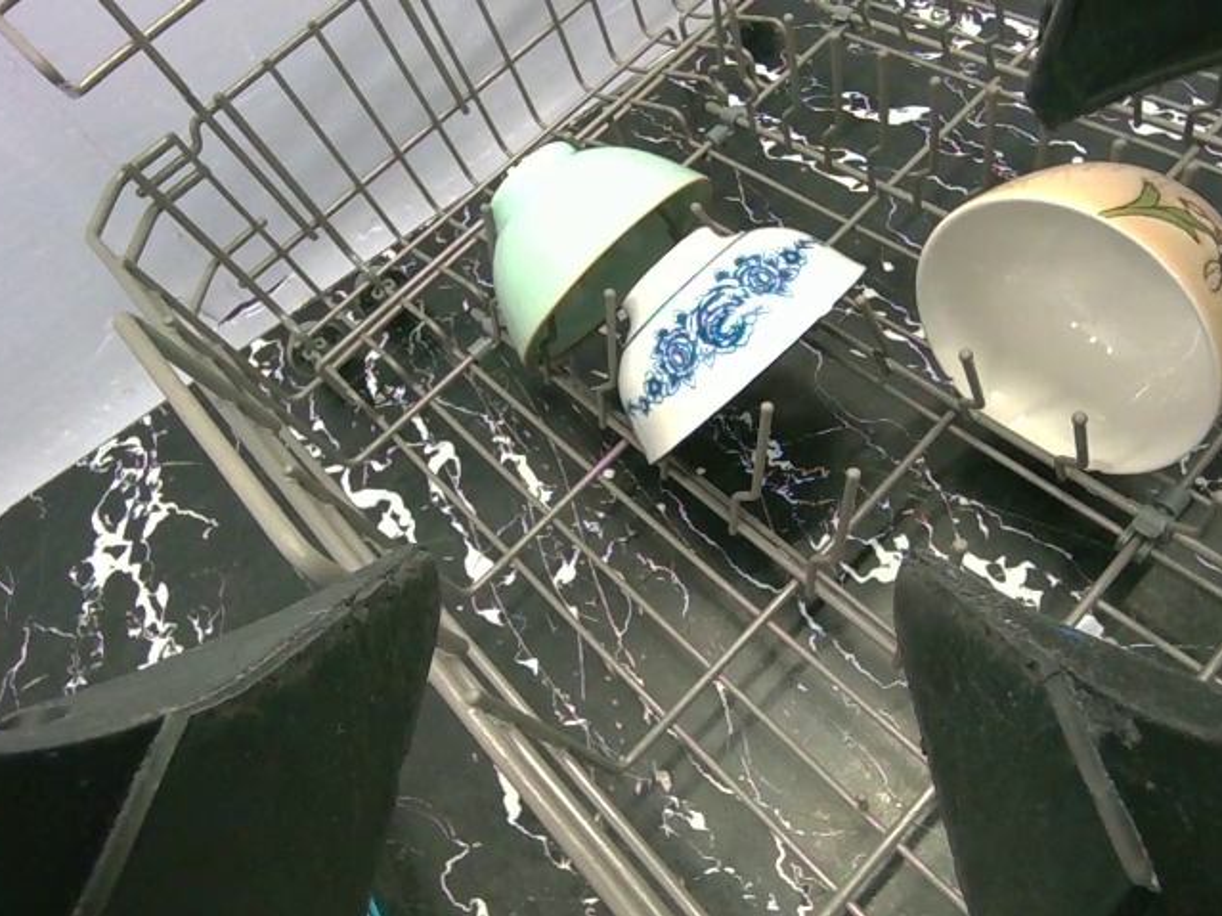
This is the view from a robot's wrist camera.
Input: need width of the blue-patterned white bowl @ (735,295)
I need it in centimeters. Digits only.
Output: 9.2
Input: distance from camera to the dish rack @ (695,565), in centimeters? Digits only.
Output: 38.7
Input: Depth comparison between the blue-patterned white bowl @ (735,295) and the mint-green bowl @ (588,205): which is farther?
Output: mint-green bowl
